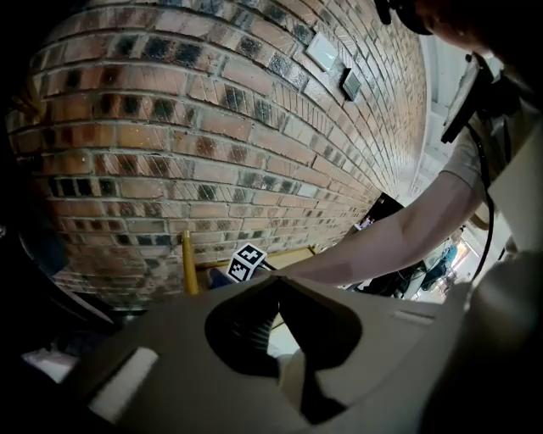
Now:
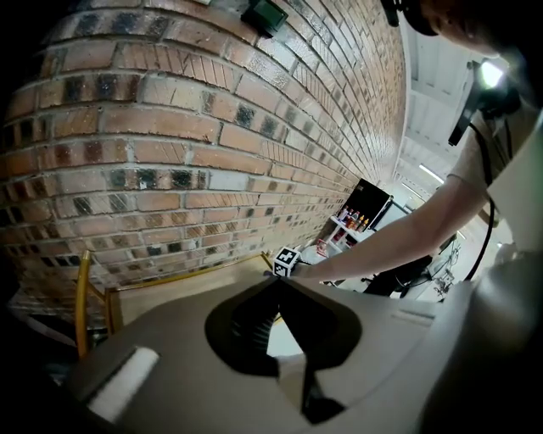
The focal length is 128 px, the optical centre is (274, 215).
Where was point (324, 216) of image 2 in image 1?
[350, 223]
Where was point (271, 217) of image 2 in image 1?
[318, 218]
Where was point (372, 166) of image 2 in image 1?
[393, 181]
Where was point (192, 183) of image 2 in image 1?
[289, 189]
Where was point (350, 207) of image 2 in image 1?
[372, 217]
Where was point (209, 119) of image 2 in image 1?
[312, 152]
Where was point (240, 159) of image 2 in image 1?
[317, 177]
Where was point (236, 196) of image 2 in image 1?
[307, 201]
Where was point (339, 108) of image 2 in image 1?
[375, 142]
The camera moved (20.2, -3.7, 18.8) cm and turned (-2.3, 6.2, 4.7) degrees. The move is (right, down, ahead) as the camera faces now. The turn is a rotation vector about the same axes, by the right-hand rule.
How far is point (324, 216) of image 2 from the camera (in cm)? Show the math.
Same point in image 1: (350, 223)
Lens distortion: too large to triangulate
Depth by eye ≈ 111.1 cm
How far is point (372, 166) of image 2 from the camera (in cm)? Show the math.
Same point in image 1: (393, 181)
Lens distortion: too large to triangulate
Depth by eye ≈ 122.3 cm
